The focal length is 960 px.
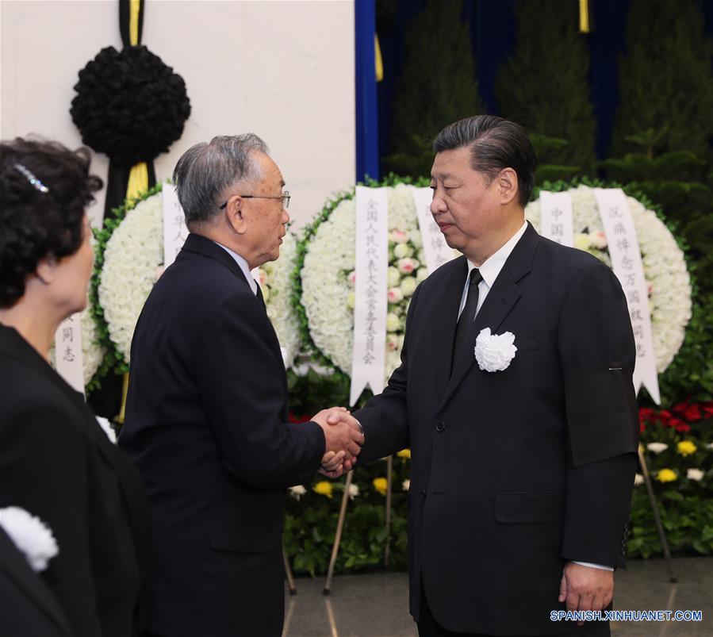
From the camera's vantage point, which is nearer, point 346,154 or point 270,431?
point 270,431

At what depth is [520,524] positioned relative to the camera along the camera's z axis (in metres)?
2.14

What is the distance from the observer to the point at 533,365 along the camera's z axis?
7.06 feet

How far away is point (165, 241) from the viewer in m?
3.83

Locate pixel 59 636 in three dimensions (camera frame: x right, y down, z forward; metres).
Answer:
(-0.35, 0.37, 1.12)

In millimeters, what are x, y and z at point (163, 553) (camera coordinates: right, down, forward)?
(-407, 496, 2033)

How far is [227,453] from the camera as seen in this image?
2029 mm

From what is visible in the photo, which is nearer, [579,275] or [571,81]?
[579,275]

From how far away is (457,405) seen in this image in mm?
2230

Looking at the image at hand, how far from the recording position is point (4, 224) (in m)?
1.30

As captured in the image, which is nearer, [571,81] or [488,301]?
[488,301]

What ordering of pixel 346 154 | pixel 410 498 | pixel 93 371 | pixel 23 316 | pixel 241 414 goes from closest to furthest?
1. pixel 23 316
2. pixel 241 414
3. pixel 410 498
4. pixel 93 371
5. pixel 346 154

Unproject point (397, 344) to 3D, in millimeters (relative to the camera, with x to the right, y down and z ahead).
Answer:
(170, 108, 3959)

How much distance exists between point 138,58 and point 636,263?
100.0 inches

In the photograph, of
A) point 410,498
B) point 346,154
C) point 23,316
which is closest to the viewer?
point 23,316

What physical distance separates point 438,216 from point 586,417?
2.14 feet

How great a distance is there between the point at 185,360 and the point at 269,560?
0.48 meters

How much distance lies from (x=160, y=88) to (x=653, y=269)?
96.4 inches

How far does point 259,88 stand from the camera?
4.91 m

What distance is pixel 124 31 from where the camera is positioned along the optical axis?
4742 millimetres

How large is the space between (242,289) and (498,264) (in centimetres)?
66

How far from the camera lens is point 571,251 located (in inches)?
89.6

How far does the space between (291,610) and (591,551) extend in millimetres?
2183
